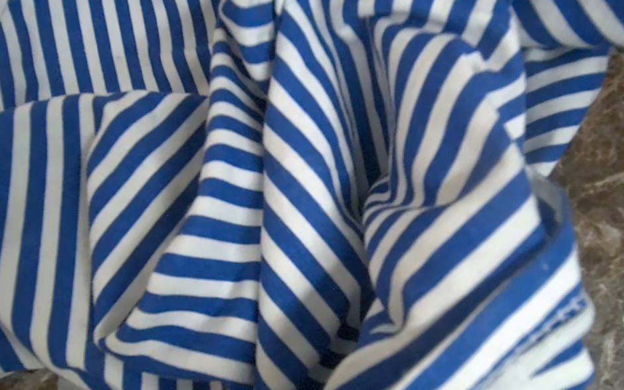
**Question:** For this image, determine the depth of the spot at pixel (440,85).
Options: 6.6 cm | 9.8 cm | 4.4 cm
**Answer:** 9.8 cm

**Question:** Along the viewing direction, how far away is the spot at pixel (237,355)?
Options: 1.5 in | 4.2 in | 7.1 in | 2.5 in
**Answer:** 4.2 in

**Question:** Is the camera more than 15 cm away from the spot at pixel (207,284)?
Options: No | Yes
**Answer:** No

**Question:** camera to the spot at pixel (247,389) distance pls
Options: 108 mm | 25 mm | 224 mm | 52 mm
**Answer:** 108 mm

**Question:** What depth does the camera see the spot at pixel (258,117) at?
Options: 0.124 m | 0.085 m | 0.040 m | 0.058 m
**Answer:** 0.124 m

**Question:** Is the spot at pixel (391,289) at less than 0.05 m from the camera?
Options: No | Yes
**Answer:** No

